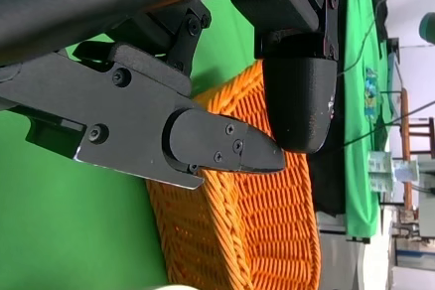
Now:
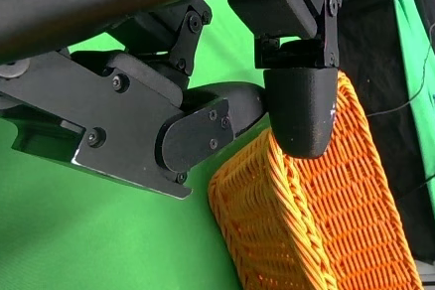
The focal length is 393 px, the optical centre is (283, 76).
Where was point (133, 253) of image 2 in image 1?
[59, 204]
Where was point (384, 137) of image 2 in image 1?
hidden
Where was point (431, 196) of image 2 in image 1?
[346, 159]
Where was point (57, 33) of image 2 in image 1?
on the gripper
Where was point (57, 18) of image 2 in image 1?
on the gripper
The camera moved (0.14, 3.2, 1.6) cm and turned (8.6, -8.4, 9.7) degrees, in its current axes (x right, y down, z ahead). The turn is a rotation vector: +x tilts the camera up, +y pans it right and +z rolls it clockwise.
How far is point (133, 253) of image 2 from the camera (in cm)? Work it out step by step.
Match in image 1: (59, 204)
Lens distortion: small
Without the rotation = (59, 204) rotated by (-8.6, 8.4, -9.7) degrees = (147, 294)
Disparity in y = 294 − 253 = 41 px
Pixels from centre = 294 − 76 = 218 px
Depth = (focal length × move down − pixels from centre × move ahead) ÷ disparity = (393 × 3.2 − 218 × 1.6) ÷ 41 = (1257.6 − 348.8) ÷ 41 = 908.8 ÷ 41 = 22.2 cm
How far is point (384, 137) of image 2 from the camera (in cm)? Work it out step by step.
Match in image 1: hidden, so can't triangulate
Depth ≈ 85.1 cm
